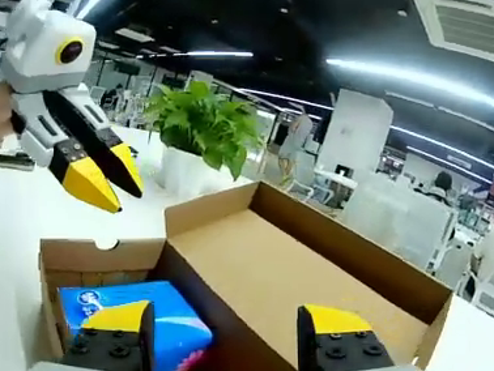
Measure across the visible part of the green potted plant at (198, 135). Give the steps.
Actual size ≈ 25.5 cm
Edges: (165, 144), (255, 122)
Size in the image = √((255 - 165)² + (144 - 122)²) = 93 px
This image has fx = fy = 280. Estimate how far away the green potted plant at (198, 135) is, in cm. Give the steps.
Distance = focal length × actual size / size in the image = 280 × 25.5 / 93 = 76.8 cm
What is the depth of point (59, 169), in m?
0.181
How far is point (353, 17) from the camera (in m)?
2.326
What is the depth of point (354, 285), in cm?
24.9
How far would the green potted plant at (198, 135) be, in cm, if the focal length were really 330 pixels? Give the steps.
Distance = focal length × actual size / size in the image = 330 × 25.5 / 93 = 90.5 cm
